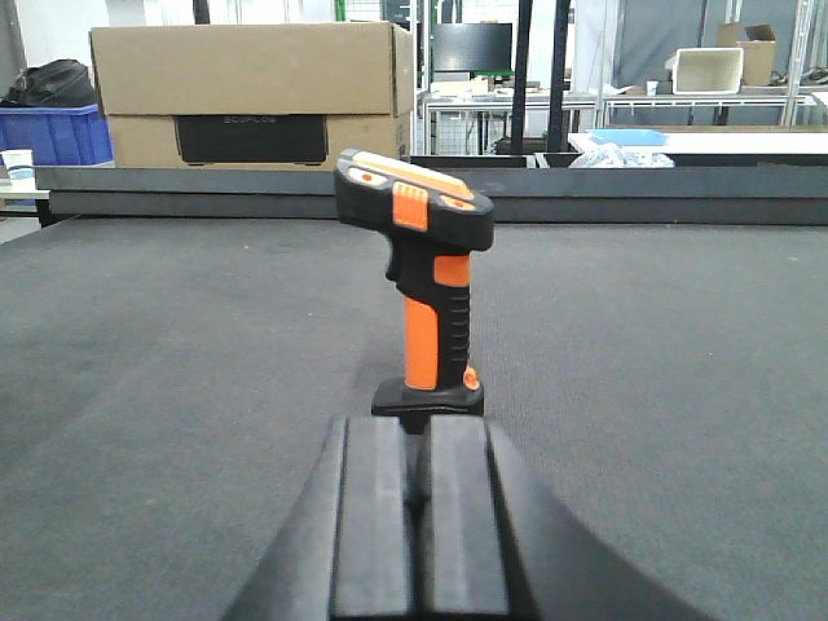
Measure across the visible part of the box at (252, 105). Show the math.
Real size ~ 21.5 cm
Edges: (251, 24), (254, 167)
Size in the image = sqrt((254 - 251)**2 + (167 - 24)**2) = 143 px
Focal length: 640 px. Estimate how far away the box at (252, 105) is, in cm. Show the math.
Depth = focal length * real size / size in the image = 640 * 21.5 / 143 = 96.2 cm
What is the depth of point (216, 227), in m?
1.01
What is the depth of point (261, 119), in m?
1.03
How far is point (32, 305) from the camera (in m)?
0.69
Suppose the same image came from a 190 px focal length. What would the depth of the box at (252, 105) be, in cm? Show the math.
Depth = focal length * real size / size in the image = 190 * 21.5 / 143 = 28.6 cm
